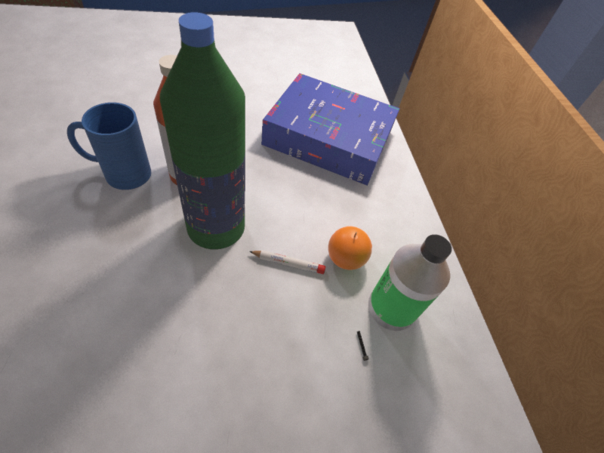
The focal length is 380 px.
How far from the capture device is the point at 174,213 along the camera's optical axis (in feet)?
1.95

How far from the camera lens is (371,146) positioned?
655mm

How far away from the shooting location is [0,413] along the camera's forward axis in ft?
1.36

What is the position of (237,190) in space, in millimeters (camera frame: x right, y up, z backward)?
(-82, 46, -489)

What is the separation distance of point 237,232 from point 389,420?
12.42 inches

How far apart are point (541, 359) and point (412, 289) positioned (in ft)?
1.63

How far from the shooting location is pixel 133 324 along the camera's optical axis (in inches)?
19.21

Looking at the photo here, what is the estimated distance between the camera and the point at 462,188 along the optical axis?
0.97 m

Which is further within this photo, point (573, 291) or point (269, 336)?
point (573, 291)

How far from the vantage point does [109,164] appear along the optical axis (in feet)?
1.85

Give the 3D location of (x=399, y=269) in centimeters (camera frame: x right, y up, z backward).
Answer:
(11.3, -4.9, -44.5)

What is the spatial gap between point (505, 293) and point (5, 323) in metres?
0.89

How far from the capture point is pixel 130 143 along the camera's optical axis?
1.802 ft

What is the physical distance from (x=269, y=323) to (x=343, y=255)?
0.14 meters

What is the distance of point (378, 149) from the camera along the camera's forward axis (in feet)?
2.14

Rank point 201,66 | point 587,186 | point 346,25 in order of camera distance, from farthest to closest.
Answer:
point 346,25
point 587,186
point 201,66
